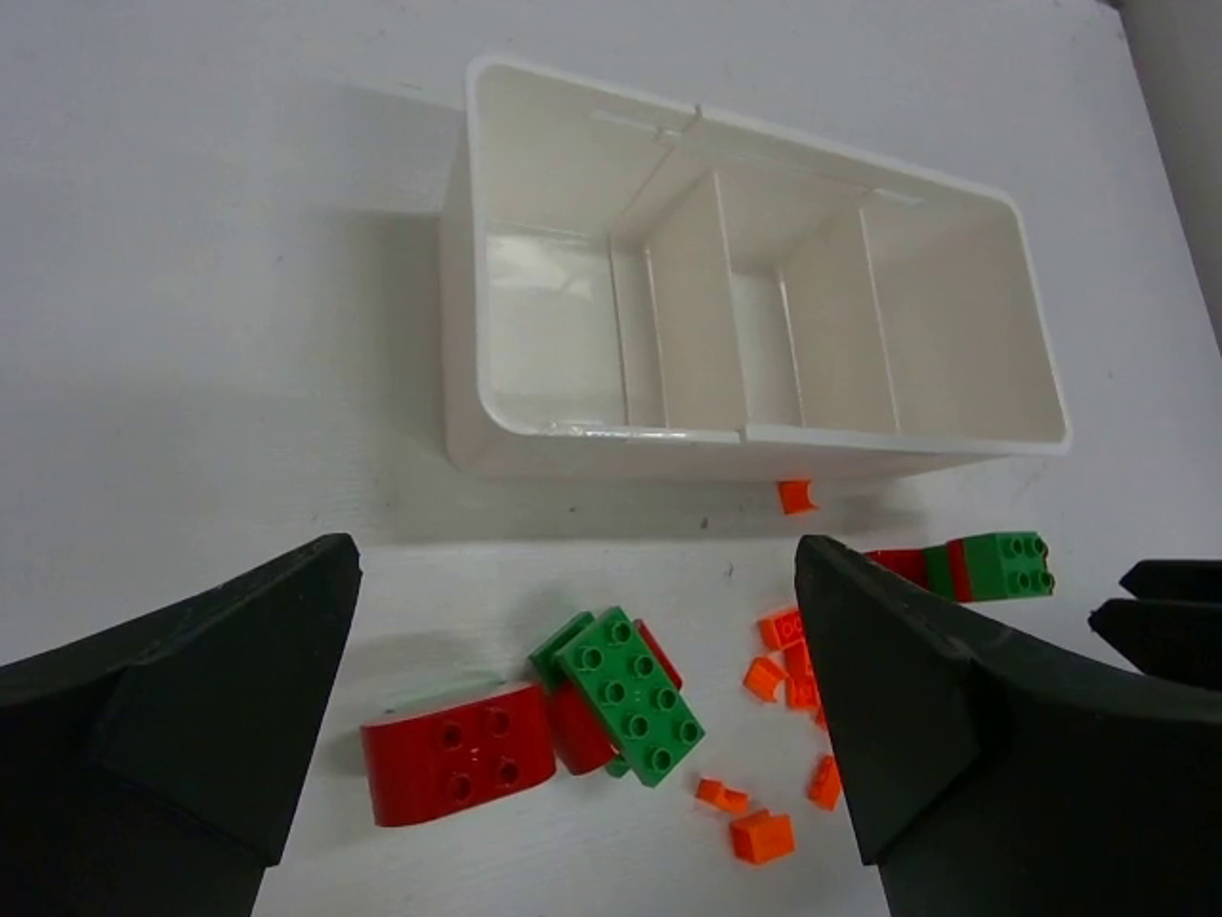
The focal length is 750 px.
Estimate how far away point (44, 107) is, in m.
0.280
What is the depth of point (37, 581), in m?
0.245
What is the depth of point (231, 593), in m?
0.108
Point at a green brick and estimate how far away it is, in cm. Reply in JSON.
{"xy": [631, 692], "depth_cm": 28.7}
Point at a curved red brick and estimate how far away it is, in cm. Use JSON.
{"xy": [443, 761], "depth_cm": 23.4}
